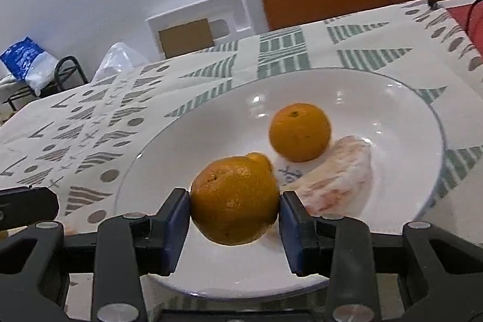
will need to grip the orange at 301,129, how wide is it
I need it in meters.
0.042 meters
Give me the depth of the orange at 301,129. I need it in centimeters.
25.9 centimeters
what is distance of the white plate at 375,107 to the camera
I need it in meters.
0.261 meters
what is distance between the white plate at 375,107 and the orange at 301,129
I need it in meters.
0.054 meters
